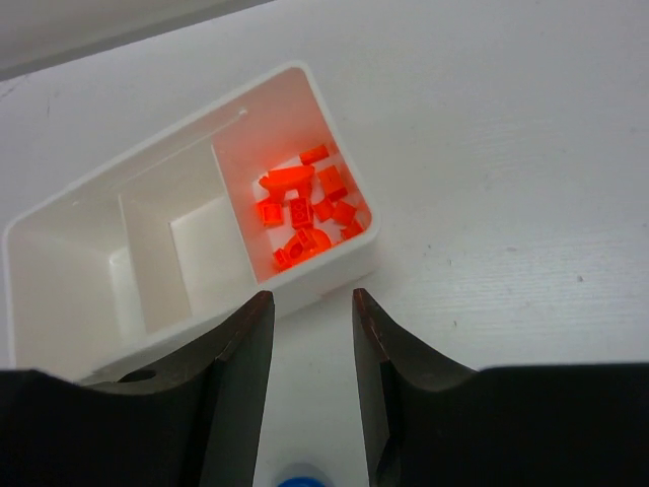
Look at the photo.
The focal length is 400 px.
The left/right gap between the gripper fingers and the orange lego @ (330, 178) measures 0.9cm to the right.
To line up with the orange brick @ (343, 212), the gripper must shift right.
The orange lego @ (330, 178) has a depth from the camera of 32.0cm.
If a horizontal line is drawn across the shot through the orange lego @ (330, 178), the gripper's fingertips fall below it.
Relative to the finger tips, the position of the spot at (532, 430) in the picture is lower.
